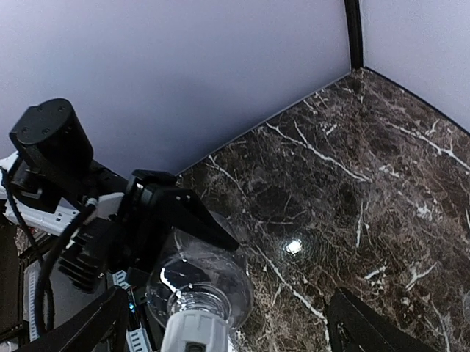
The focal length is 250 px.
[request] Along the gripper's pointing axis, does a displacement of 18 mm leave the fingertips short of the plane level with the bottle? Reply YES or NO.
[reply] YES
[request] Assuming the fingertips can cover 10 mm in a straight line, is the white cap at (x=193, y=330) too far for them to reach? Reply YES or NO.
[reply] YES
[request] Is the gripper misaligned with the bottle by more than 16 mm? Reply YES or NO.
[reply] YES
